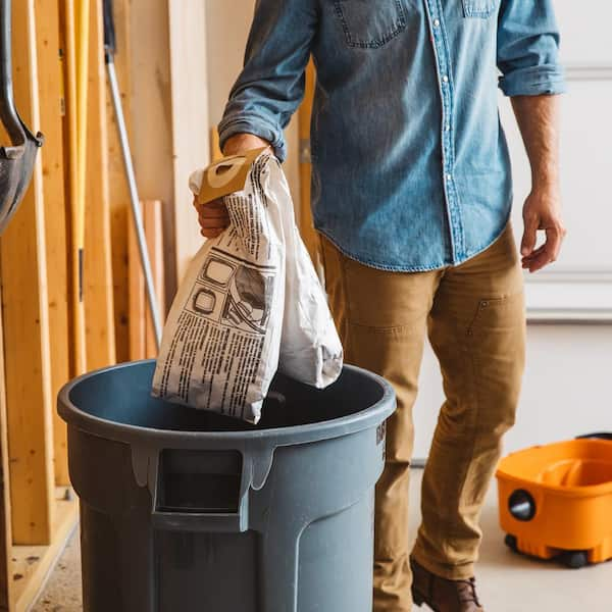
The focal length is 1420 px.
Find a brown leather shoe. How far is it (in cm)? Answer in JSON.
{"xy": [443, 592], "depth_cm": 313.9}
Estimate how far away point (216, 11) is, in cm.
431.8
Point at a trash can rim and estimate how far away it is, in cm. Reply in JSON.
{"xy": [222, 439], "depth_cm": 219.2}
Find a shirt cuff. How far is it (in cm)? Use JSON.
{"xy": [255, 130], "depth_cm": 263.6}
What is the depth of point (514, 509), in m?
3.548
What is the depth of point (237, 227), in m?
2.347
